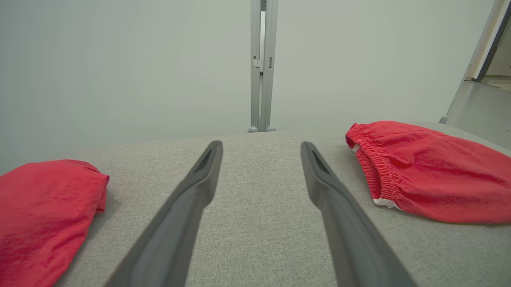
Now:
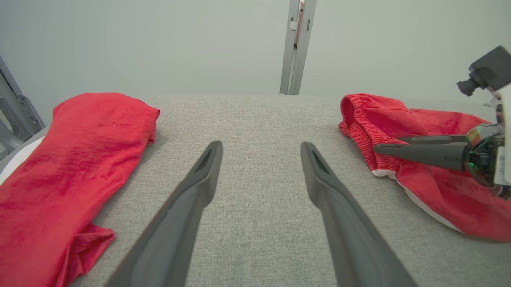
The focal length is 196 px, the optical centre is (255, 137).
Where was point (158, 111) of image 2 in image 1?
[106, 176]
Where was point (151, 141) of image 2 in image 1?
[101, 210]
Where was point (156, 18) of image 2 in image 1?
[118, 64]
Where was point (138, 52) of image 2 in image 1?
[100, 98]
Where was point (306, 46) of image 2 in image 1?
[270, 84]
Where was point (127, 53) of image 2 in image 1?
[88, 99]
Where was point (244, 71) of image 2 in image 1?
[213, 109]
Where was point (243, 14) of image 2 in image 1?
[206, 56]
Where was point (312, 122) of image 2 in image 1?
[276, 165]
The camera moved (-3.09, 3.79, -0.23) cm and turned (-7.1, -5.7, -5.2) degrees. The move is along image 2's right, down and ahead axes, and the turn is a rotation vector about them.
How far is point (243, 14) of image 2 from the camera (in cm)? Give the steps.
Match in image 1: (206, 56)
Lens distortion: small
Corrected for the turn = (206, 56) rotated by (7.1, 5.7, 5.2) degrees = (233, 24)
Parallax in x = 233 - 243 = -10 px
Pixels from centre = 233 - 255 = -22 px
Depth = (focal length * move right - pixels from centre * move ahead) / parallax = (196 * (-3.09) - (-22) * (-0.23)) / (-10) = (-605.64 - 5.06) / (-10) = -610.7 / (-10) = 61.1 cm
